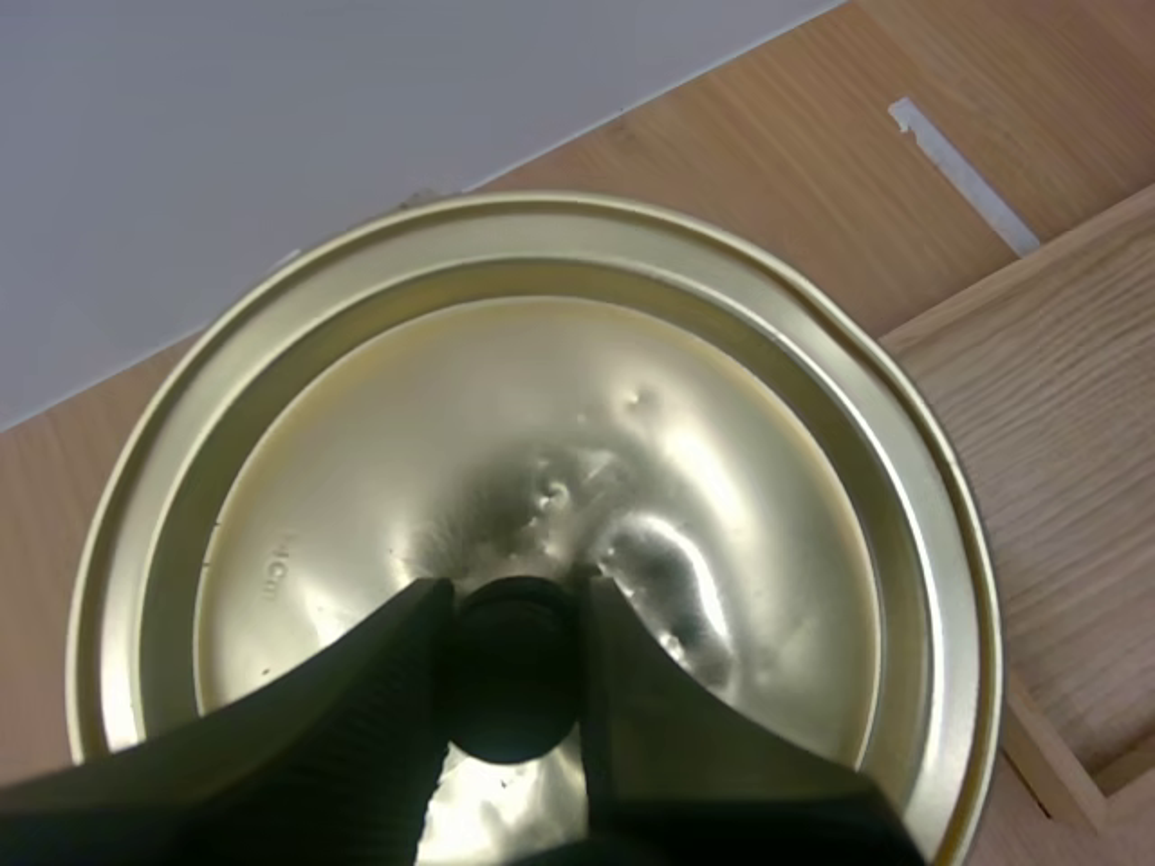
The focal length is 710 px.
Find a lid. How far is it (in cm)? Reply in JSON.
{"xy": [482, 388], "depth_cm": 14.2}
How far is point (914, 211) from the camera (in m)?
0.290
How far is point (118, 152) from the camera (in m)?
0.202
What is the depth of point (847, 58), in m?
0.314
